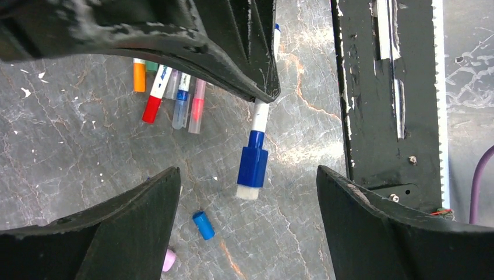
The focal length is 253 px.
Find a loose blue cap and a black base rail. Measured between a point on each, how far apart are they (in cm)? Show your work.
Loose blue cap: pixel (204, 225), depth: about 29.2 cm
Black base rail: pixel (379, 87), depth: about 30.1 cm
Offset across the image: about 26.4 cm
Depth offset = 30.1 - 29.2 = 0.9 cm
Straight-line distance = sqrt(offset across the image^2 + depth offset^2) = sqrt(26.4^2 + 0.9^2) = 26.4 cm
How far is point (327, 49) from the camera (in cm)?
29.2
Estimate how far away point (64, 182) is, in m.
0.29
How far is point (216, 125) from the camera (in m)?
0.29
